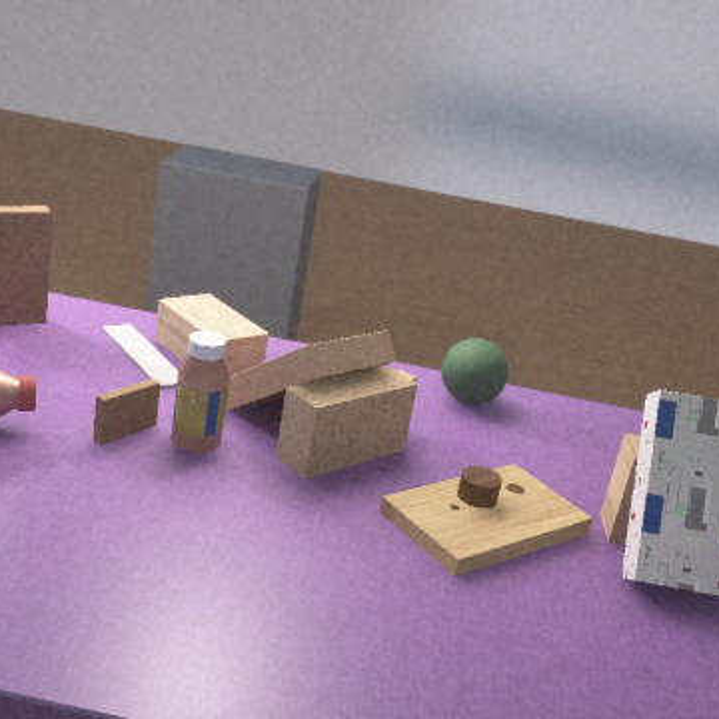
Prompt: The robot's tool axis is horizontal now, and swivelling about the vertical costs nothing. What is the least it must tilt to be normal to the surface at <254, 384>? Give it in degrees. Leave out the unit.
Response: 0

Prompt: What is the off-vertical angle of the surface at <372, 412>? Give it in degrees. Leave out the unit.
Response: 0

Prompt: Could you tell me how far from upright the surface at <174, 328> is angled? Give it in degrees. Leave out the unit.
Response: 1

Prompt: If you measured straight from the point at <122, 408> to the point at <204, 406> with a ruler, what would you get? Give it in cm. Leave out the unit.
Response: 7

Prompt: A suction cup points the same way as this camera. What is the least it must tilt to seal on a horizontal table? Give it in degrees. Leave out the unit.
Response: 67

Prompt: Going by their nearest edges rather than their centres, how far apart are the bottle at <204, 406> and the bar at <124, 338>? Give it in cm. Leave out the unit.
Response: 7

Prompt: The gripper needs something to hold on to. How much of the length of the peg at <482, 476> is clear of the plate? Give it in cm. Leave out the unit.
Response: 2

